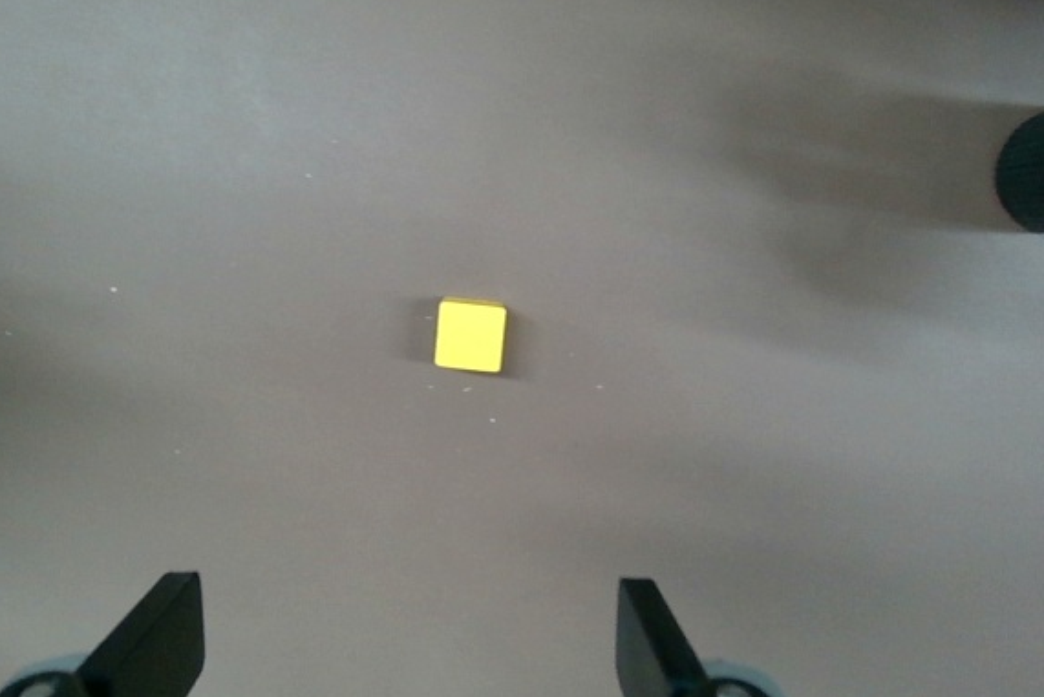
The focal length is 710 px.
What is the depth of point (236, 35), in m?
0.55
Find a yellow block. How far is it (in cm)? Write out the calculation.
Pixel: (468, 344)
Edges: (467, 370), (474, 301)
Size in pixels = √((474 - 467)² + (370 - 301)²) = 69 px
True size ≈ 5.3 cm
Depth = focal length × true size / size in pixels = 710 × 5.3 / 69 = 54.5 cm
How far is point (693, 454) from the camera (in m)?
0.59
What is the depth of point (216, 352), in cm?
59.2
